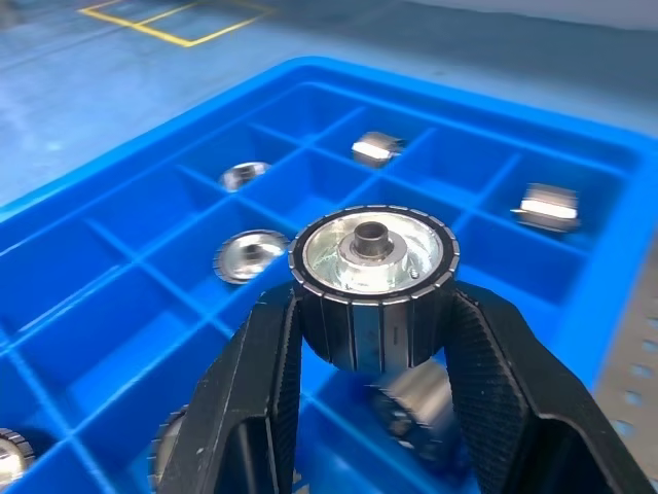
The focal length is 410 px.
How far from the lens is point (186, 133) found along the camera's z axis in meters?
0.233

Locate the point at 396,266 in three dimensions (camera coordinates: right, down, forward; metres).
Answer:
(0.015, 0.004, 0.083)

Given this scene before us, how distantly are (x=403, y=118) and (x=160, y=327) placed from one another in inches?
7.01

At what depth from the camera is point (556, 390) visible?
6.0cm

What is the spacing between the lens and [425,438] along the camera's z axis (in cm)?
13.7

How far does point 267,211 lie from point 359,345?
0.458 feet

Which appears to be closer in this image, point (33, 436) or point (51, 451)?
point (51, 451)

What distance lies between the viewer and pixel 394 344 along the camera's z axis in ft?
0.267

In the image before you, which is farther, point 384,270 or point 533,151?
point 533,151

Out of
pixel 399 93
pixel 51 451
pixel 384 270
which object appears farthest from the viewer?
pixel 399 93

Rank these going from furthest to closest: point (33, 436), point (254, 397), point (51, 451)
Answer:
point (33, 436) > point (51, 451) > point (254, 397)

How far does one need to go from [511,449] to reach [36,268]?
217 millimetres

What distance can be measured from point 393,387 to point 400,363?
0.223 ft

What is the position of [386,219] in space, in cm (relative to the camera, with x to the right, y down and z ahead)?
(1.5, -0.7, 9.9)

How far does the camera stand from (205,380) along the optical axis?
66mm

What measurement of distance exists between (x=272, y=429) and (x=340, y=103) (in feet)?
0.785

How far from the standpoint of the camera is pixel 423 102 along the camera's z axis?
9.17 inches

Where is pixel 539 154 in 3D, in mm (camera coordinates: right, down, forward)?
(107, -45, 199)

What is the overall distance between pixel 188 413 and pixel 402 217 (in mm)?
63

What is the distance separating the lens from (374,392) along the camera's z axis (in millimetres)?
153

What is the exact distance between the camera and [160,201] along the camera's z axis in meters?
0.233

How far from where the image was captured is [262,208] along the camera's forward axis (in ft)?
0.699

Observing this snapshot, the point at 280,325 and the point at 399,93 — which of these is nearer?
the point at 280,325
